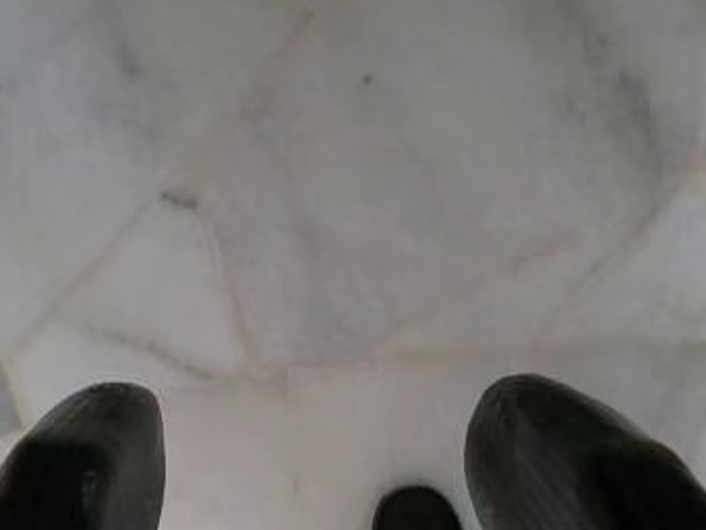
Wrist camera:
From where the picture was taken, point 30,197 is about 27.8 in away.
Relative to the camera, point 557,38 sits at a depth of 28.8 in.
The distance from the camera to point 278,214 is 27.6 in.
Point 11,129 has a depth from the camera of 28.4 in.
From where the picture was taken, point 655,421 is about 26.3 in away.
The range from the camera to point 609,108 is 28.3 in.
